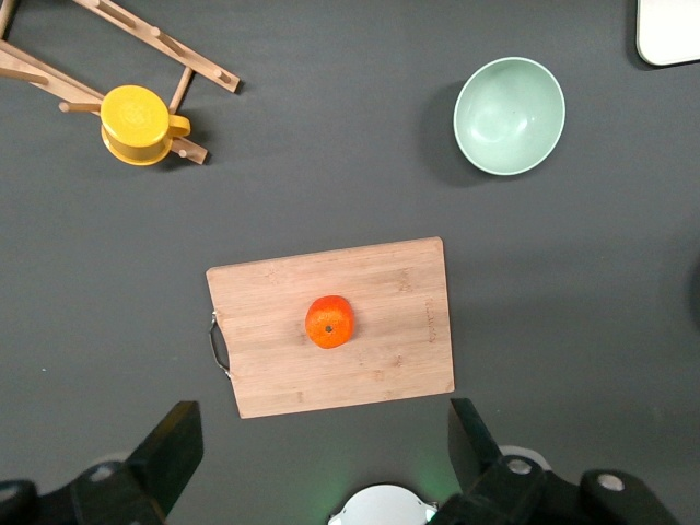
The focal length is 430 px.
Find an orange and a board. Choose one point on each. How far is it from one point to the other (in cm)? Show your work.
Orange: at (329, 325), depth ≈ 55.2 cm
Board: at (397, 356), depth ≈ 62.6 cm
Offset in the image plane ≈ 11.1 cm
Depth offset = 62.6 - 55.2 = 7.4 cm
Straight-line distance = sqrt(offset in the image plane^2 + depth offset^2) = sqrt(11.1^2 + 7.4^2) = 13.3 cm
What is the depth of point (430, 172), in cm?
57.3
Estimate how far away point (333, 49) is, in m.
0.533
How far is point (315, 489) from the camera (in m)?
0.696
